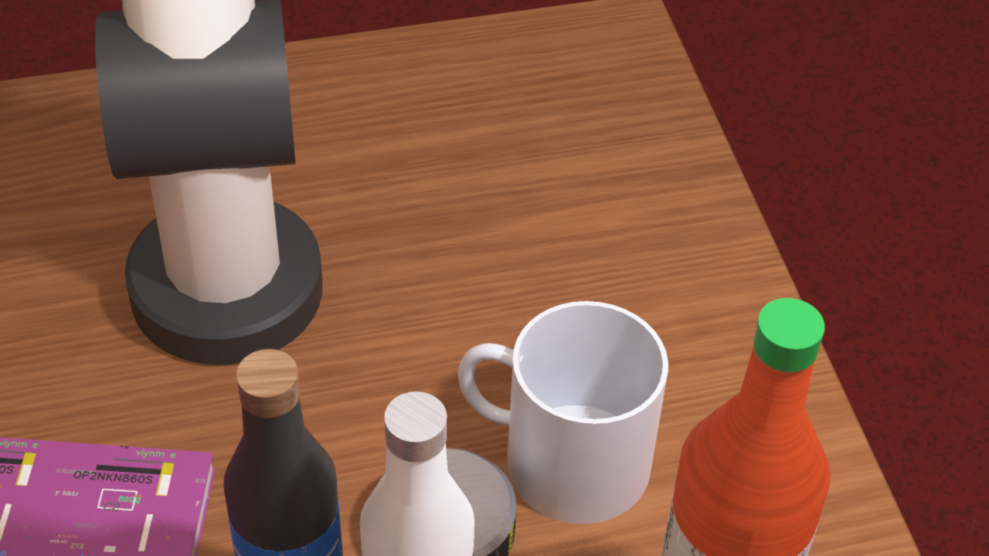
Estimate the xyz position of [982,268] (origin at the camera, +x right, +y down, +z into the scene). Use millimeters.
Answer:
(607, -12, 2097)

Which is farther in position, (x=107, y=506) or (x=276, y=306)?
(x=276, y=306)

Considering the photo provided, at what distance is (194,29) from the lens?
965 millimetres

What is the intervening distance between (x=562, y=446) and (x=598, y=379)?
9.9cm

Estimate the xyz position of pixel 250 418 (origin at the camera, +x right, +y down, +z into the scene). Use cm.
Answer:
(-12.1, 7.0, 83.7)

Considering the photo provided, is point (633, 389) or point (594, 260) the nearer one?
point (633, 389)

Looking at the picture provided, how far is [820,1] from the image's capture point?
7.968ft

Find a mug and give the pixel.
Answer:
[581,382]

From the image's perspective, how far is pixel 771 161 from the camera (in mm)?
2212

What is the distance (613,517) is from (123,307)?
1.203ft

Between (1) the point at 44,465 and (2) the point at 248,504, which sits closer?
(2) the point at 248,504

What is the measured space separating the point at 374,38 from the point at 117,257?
0.291 metres

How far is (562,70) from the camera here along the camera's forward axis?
52.03 inches

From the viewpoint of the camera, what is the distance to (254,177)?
1046 mm

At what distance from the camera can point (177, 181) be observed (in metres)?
1.028

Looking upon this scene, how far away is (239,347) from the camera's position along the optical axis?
1.106 metres

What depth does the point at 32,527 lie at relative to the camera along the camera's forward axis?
1.015 metres

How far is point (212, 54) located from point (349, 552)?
0.311m
